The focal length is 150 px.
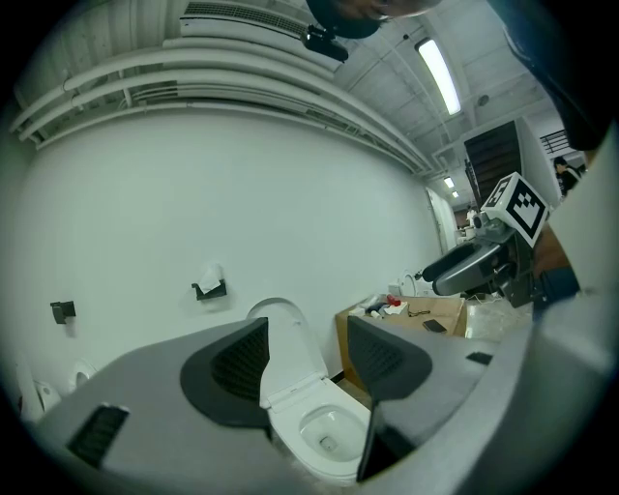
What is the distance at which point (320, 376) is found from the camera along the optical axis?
2.174ft

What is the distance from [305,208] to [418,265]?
2.182m

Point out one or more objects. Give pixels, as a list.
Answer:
- toilet (325, 430)

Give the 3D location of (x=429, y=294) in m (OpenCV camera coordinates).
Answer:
(1.686, 0.661, 1.648)

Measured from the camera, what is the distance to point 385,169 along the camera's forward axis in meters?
2.065

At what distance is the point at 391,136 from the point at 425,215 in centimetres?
201.8

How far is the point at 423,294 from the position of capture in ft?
5.698

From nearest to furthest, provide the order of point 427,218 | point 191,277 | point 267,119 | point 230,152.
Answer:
point 191,277 → point 230,152 → point 267,119 → point 427,218

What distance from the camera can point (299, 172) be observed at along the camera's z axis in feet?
3.835

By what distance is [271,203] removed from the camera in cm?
100.1

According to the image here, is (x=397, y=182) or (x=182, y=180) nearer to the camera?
(x=182, y=180)

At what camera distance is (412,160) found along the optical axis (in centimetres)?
219.7

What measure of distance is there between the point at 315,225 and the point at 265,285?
59.9 cm

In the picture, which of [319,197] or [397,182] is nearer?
[319,197]

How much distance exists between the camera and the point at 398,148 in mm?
1857

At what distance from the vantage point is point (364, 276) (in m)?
1.354

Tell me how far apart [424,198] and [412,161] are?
1.103 m

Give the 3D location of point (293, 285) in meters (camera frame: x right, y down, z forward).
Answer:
(-0.111, 0.267, 0.989)
